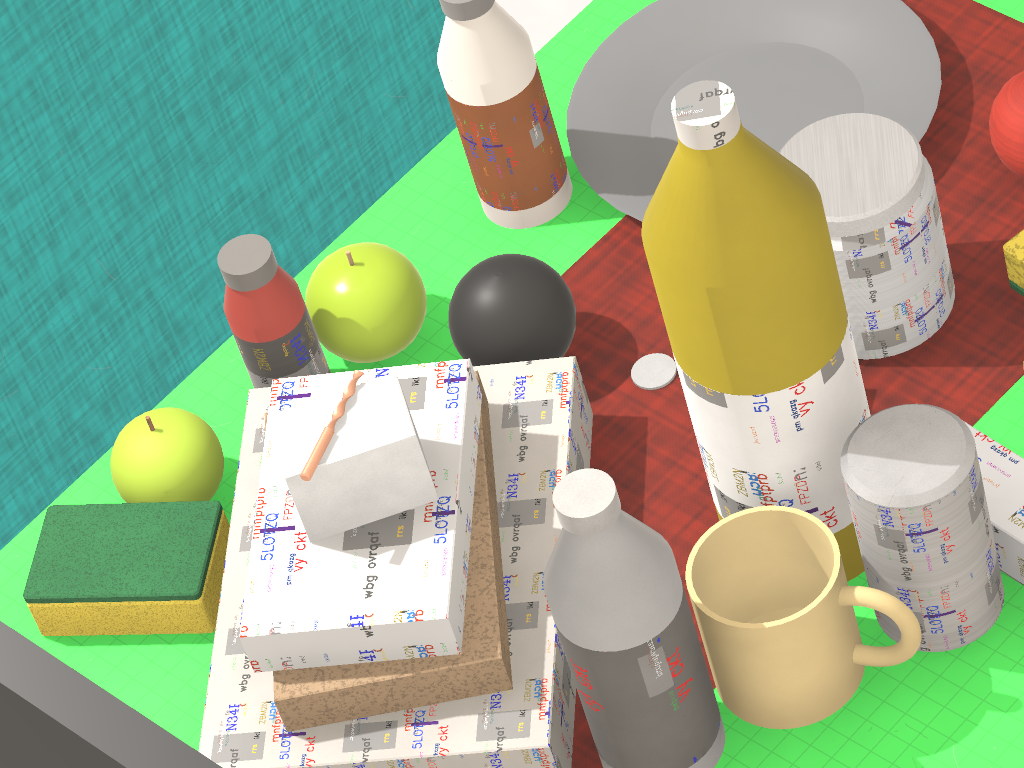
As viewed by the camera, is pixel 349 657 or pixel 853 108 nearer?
pixel 349 657

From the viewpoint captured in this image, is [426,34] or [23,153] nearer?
[23,153]

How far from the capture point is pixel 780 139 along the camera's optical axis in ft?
7.310

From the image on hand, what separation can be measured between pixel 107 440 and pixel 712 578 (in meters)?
0.789

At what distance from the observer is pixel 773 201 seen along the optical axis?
183.6 centimetres

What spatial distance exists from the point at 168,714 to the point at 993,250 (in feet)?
1.689

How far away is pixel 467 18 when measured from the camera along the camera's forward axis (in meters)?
2.127

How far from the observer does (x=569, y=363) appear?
2.086 metres

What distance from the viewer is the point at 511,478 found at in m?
2.040

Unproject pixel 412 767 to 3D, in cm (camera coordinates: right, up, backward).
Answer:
(-4.9, -19.0, -193.8)

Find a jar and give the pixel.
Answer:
(880,228)

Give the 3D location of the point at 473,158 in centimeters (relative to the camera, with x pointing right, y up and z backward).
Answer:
(-2.2, 12.7, -220.2)

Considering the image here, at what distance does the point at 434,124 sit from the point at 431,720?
2.958ft

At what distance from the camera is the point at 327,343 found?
216.1cm

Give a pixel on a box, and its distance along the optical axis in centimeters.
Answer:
[375, 564], 194.4 centimeters

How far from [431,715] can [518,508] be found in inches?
5.30

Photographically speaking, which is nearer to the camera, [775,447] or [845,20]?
[775,447]

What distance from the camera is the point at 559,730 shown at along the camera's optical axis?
1.947 meters

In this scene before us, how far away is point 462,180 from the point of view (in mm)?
2268
